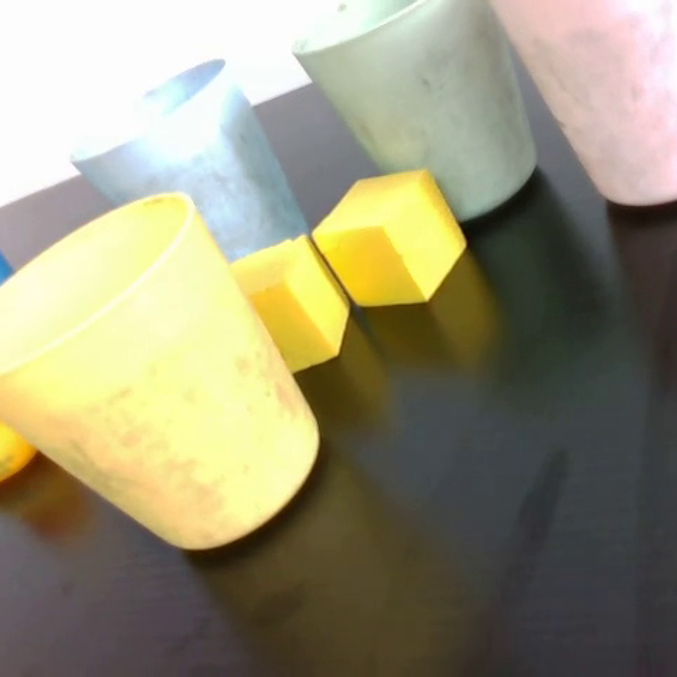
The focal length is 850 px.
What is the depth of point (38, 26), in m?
0.712
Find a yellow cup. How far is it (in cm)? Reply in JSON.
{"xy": [147, 374], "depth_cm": 20.0}
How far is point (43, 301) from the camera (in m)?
0.245
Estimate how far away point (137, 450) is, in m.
0.211
